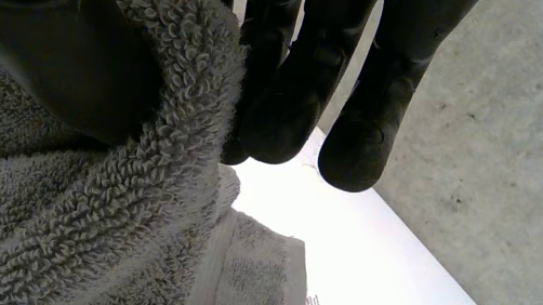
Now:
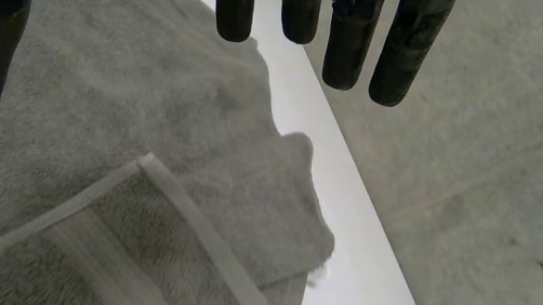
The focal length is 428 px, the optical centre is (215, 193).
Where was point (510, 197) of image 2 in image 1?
[427, 67]
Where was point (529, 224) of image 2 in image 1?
[451, 84]
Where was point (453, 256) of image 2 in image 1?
[397, 139]
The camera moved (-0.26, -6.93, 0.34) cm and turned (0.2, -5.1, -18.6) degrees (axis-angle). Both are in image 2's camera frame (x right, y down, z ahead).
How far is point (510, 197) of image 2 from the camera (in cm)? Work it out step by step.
Same point in image 1: (427, 67)
Lens distortion: small
Without the rotation = (427, 67) rotated by (-0.2, 5.1, 18.6) degrees = (507, 146)
Disparity in y = 146 - 197 = -51 px
Pixels from centre = 146 - 193 = -47 px
Depth = (focal length × move down - pixels from centre × move ahead) / disparity = (428 × (-6.93) - (-47) × 0.34) / (-51) = (-2966.04 - (-15.98)) / (-51) = -2950.06 / (-51) = 57.8 cm
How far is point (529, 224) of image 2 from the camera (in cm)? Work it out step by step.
Same point in image 1: (451, 84)
Lens distortion: small
Without the rotation = (451, 84) rotated by (-0.2, 5.1, 18.6) degrees = (527, 171)
Disparity in y = 171 - 224 = -53 px
Pixels from centre = 171 - 193 = -22 px
Depth = (focal length × move down - pixels from centre × move ahead) / disparity = (428 × (-6.93) - (-22) × 0.34) / (-53) = (-2966.04 - (-7.48)) / (-53) = -2958.56 / (-53) = 55.8 cm
